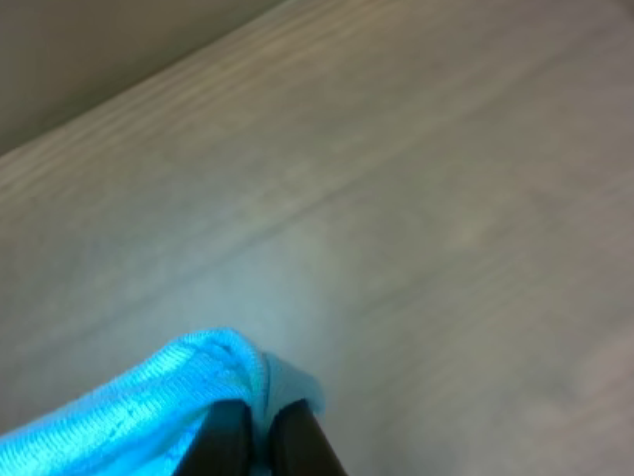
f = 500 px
What's the distance to the point at (568, 289) from the camera position?
a: 38.9 cm b: 18.4 cm c: 173.6 cm d: 82.1 cm
-> a: 38.9 cm
Let me know the depth of the point at (410, 464).
a: 3.6 cm b: 34.9 cm c: 16.3 cm d: 7.6 cm
-> b: 34.9 cm
Using depth, how far is the point at (444, 95) from the point at (613, 340)?
a: 44.4 cm b: 22.2 cm c: 11.1 cm d: 89.0 cm
-> b: 22.2 cm
From where the camera stands, is the point at (28, 335) or the point at (320, 81) closer?
a: the point at (28, 335) b: the point at (320, 81)
-> a: the point at (28, 335)
Estimate the camera's range to the point at (315, 196).
a: 24.7 cm b: 15.4 cm c: 39.8 cm
-> c: 39.8 cm
Report the depth value at the point at (613, 340).
a: 38.0 cm b: 76.2 cm
-> a: 38.0 cm
For this image, determine the depth of the point at (444, 95).
a: 61.6 cm b: 42.9 cm
-> b: 42.9 cm
